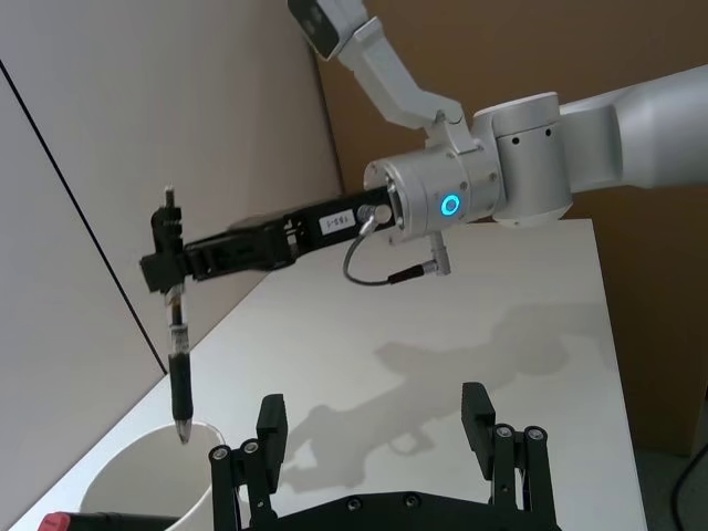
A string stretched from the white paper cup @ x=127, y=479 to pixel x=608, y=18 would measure 77.1 cm.
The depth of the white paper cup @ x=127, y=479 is 28.2 cm.
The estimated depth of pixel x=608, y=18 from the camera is 60.7 cm.
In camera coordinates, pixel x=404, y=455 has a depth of 37.1 cm.
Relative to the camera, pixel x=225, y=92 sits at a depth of 63.4 cm.
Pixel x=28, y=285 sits 40.1 cm from the camera.
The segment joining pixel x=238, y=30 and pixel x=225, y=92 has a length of 10.5 cm.
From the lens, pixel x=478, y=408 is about 16.1 cm away.
